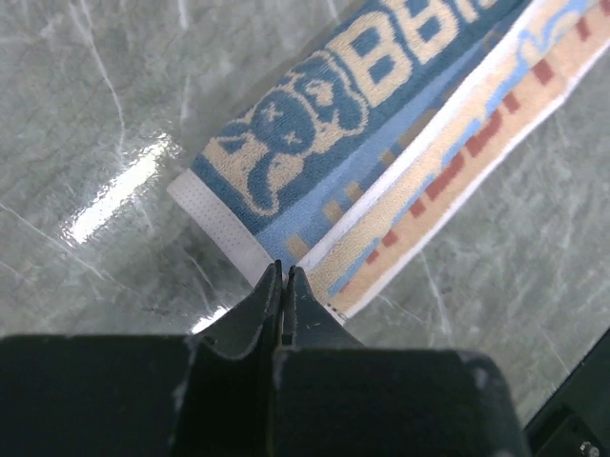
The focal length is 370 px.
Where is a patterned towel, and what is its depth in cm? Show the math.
Position in the image: (272, 183)
Opposite edges: (306, 60), (399, 152)
Size in pixels = √((399 − 306)² + (152 − 60)²) = 131 px
Real size ≈ 7.2 cm
Depth = focal length × real size ÷ size in pixels = 370 × 7.2 ÷ 131 = 20.3 cm
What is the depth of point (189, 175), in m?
0.19
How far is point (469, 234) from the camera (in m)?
0.25
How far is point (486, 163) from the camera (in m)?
0.24
